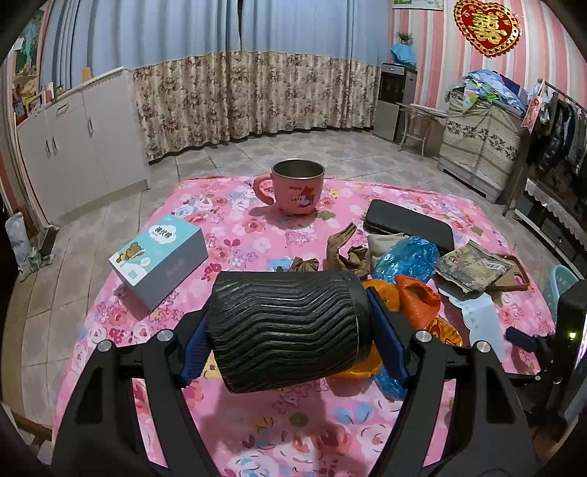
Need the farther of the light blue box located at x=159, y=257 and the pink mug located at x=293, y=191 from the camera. The farther one is the pink mug.
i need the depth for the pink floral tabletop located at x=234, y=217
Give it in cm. 34.9 cm from the camera.
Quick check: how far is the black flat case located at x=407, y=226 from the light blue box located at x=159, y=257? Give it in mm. Looks like 340 mm.
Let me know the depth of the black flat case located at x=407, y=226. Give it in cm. I'd estimate 32.0 cm.
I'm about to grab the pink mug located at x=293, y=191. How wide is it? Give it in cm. My estimate is 10.2 cm.
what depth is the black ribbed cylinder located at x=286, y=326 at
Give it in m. Around 0.084 m.
